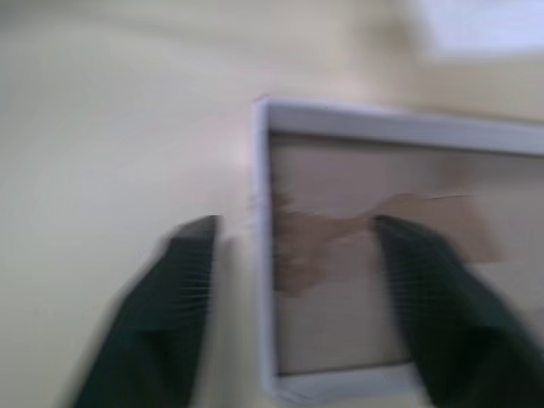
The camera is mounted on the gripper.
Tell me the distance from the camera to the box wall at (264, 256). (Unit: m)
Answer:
0.103 m
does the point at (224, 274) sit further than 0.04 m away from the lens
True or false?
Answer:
true
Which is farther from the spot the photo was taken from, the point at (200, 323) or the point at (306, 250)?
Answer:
the point at (306, 250)
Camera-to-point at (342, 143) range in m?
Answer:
0.131 m
